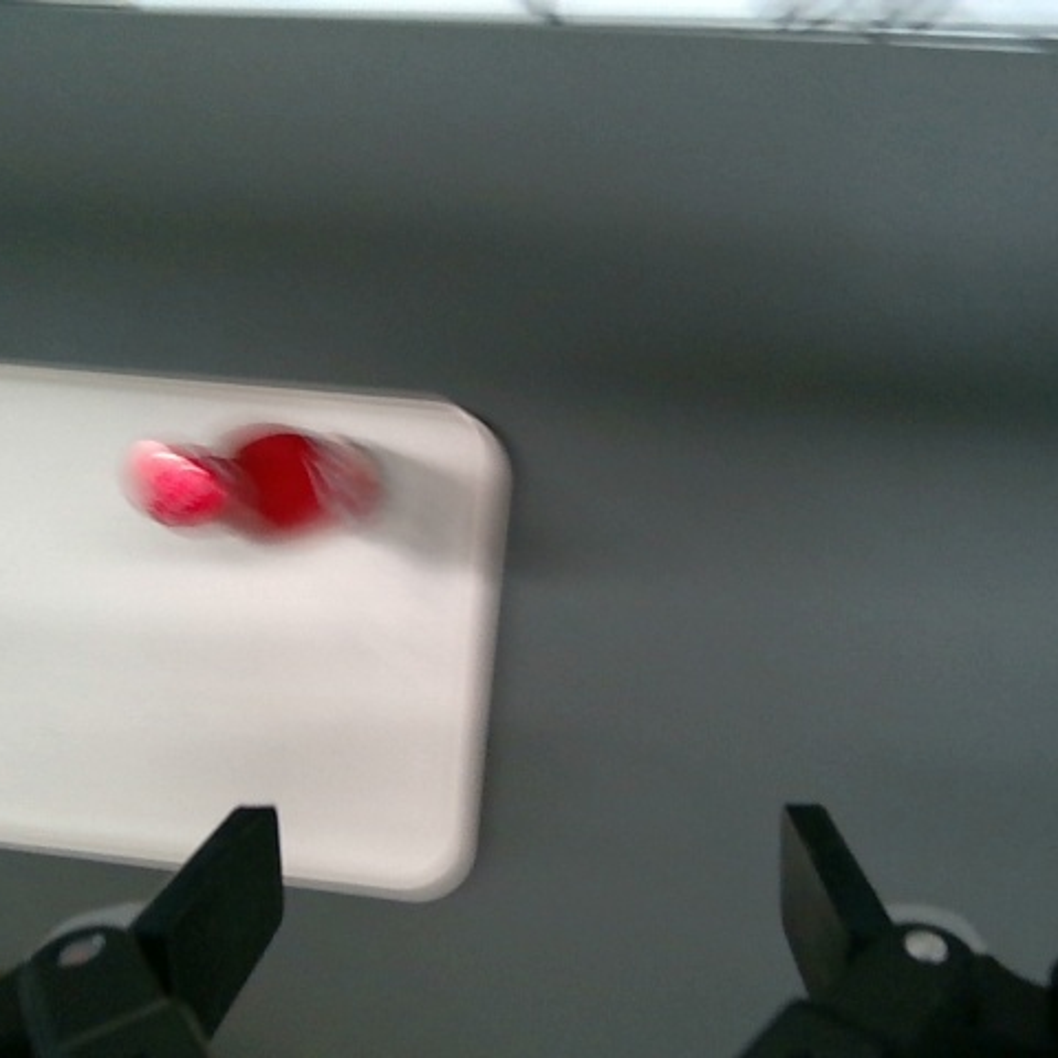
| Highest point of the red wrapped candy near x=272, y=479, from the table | 12.7 cm |
